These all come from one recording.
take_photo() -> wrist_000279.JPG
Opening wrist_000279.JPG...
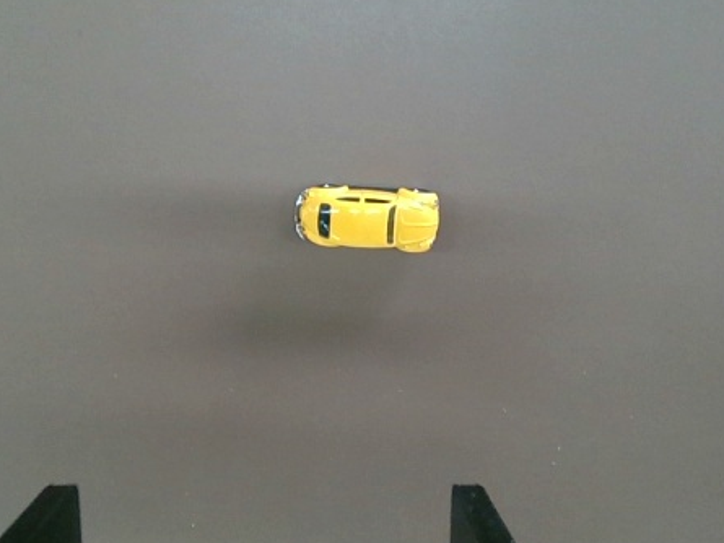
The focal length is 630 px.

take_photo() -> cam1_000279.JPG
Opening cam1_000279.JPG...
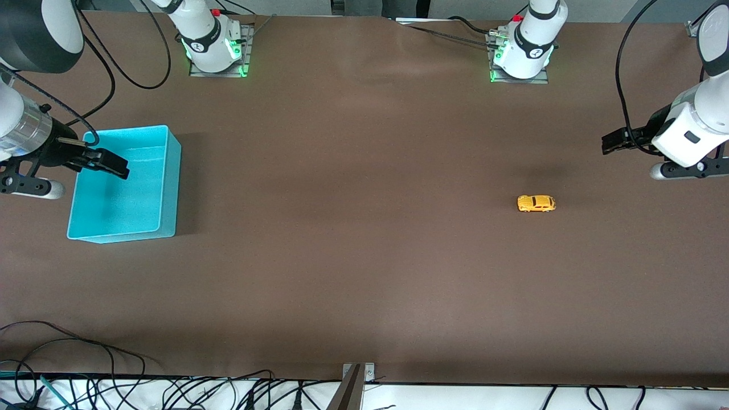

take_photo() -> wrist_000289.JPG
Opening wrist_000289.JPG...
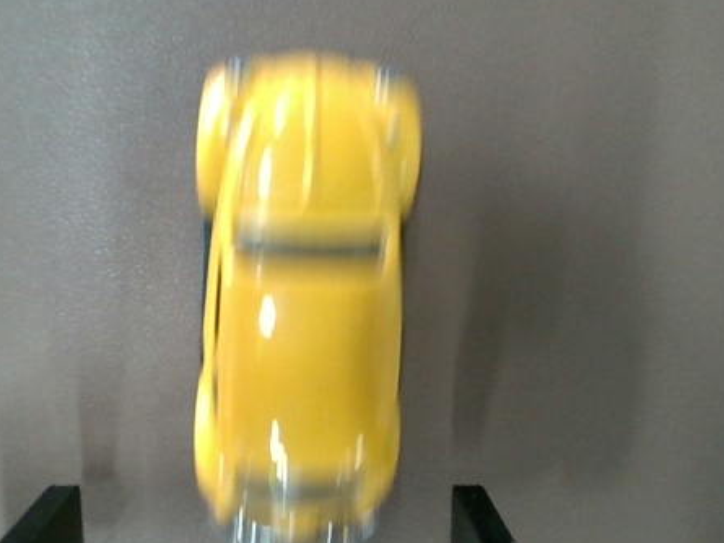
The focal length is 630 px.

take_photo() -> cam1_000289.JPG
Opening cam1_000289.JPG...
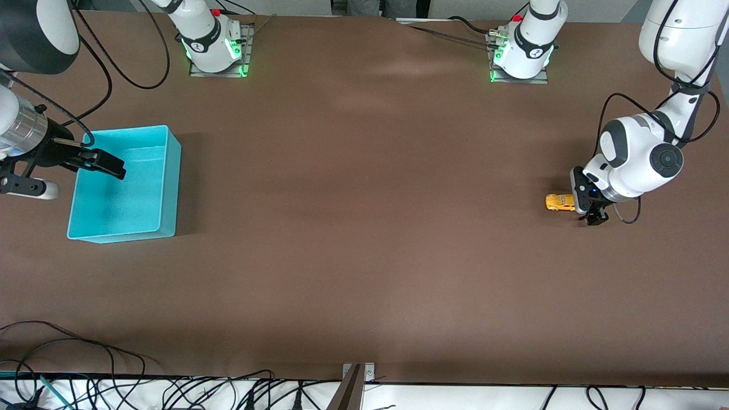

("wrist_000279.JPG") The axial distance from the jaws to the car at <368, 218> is 313 millimeters.
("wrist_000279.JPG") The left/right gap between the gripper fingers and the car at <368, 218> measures 55 millimeters right.
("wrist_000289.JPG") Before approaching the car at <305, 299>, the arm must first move 10 millimeters right and 58 millimeters up.
